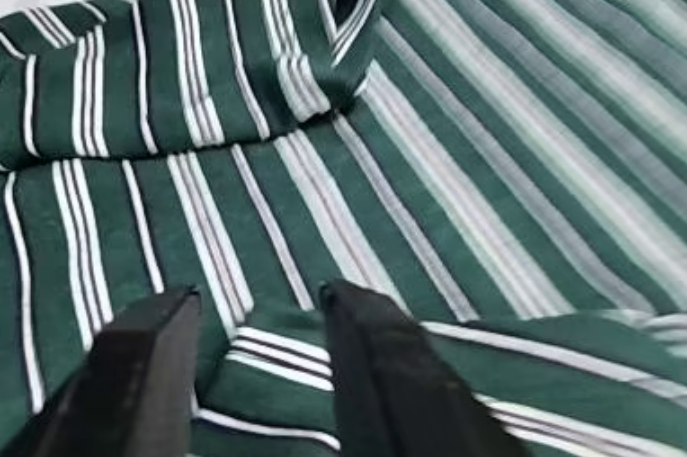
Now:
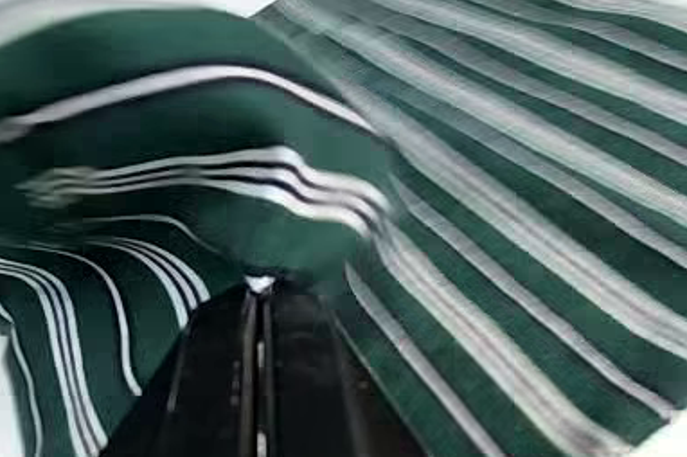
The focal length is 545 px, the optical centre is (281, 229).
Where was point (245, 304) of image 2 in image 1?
on the gripper
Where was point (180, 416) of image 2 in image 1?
on the gripper
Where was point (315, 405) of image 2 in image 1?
on the gripper
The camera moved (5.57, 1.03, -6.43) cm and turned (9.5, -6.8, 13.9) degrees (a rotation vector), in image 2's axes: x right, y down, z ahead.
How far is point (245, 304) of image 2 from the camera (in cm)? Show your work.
In image 1: it moves with the camera, so can't triangulate
Estimated depth ≈ 8.6 cm
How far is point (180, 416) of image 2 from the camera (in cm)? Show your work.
In image 1: it moves with the camera, so can't triangulate
Estimated depth ≈ 6.4 cm
